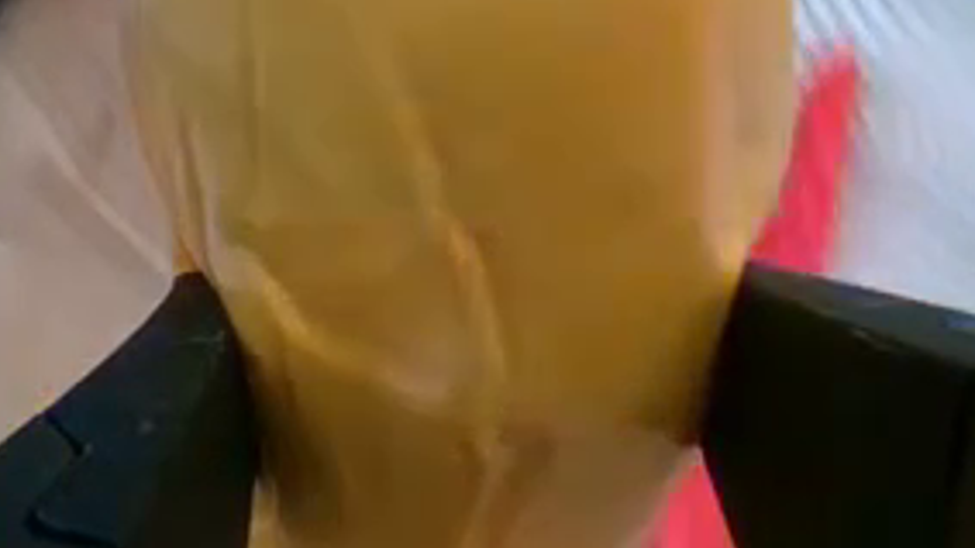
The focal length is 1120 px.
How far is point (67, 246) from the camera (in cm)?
44.8
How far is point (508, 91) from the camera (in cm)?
7.9
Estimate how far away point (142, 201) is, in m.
0.428
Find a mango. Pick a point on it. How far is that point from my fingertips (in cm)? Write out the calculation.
Where the fingertips would meet: at (468, 317), depth ≈ 10.9 cm
Mango: at (463, 18), depth ≈ 7.7 cm
Ahead = object depth - fingertip depth = 7.7 - 10.9 = -3.2 cm
Right of the fingertips ≈ -0.3 cm
Down from the fingertips ≈ -2.6 cm
Distance = √(ahead² + right² + down²) = √((-3.2)² + (-0.3)² + (-2.6)²) = 4.1 cm
